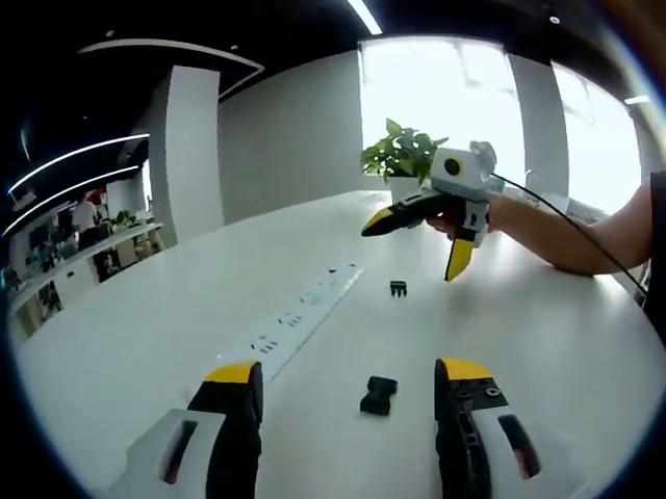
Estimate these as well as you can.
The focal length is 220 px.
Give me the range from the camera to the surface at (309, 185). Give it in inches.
Roughly 96.7 in.
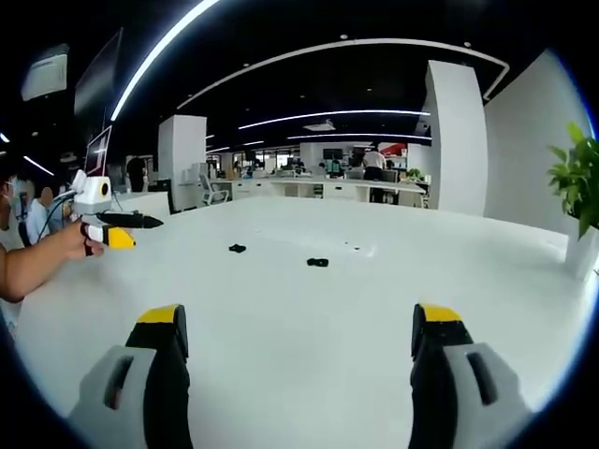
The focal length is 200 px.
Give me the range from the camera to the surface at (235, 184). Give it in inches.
Roughly 119.7 in.
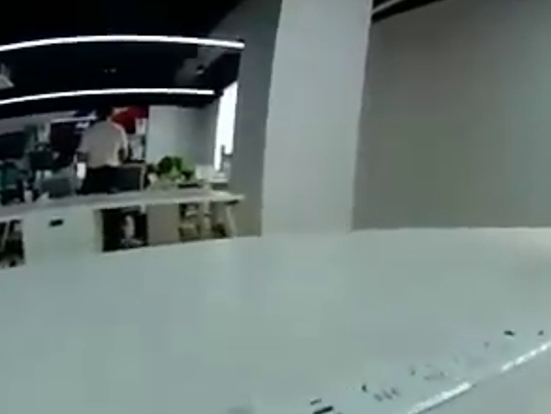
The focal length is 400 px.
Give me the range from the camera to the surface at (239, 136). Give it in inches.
Roughly 111.9 in.
